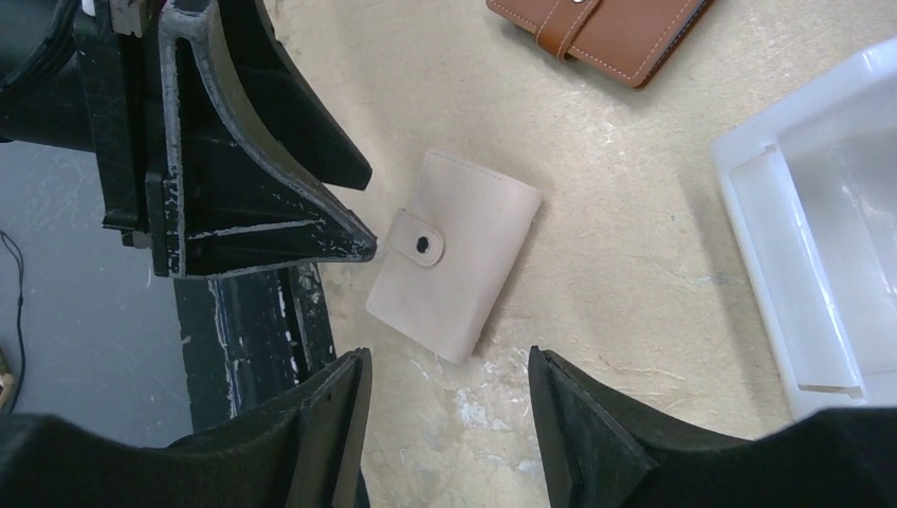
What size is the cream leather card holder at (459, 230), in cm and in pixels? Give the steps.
True span ≈ 10.5 cm
Edges: (409, 335), (487, 170)
Apparent span = √((487 - 409)² + (335 - 170)²) = 183 px
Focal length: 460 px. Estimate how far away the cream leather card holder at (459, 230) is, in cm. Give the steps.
Distance = focal length × true span / apparent span = 460 × 10.5 / 183 = 26.4 cm
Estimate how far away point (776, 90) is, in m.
0.21
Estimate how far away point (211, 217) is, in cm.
16.7
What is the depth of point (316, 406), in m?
0.09
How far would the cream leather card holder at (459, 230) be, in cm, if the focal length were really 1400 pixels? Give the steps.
Distance = focal length × true span / apparent span = 1400 × 10.5 / 183 = 80.3 cm
